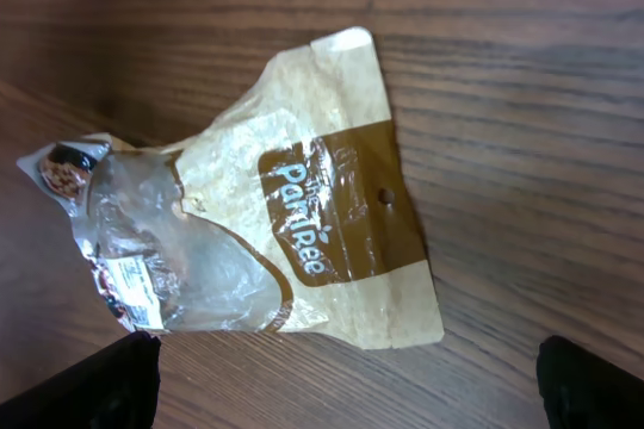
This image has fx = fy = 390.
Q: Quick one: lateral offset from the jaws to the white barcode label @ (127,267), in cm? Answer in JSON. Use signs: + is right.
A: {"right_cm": -13.8}
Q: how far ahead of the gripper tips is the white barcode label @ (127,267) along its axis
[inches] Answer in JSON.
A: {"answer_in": 4.8}
